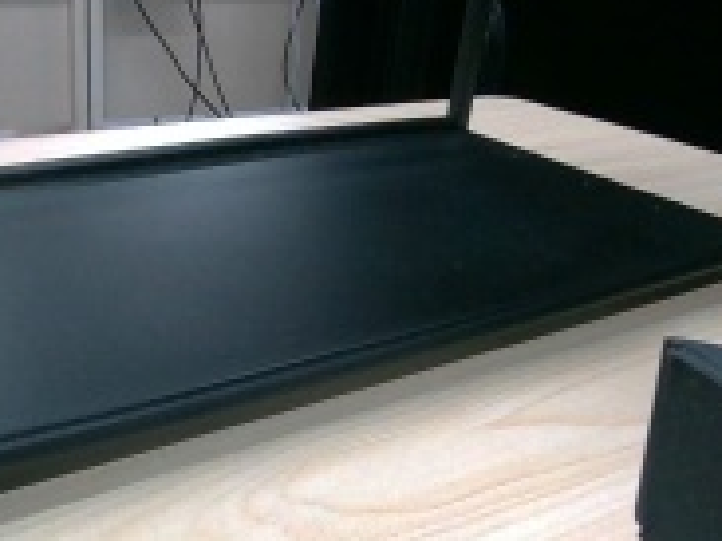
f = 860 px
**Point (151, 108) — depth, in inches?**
47.9

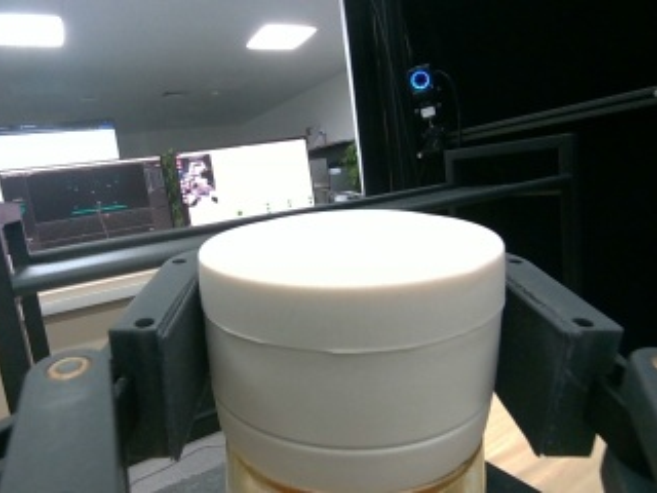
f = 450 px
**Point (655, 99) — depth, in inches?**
33.4

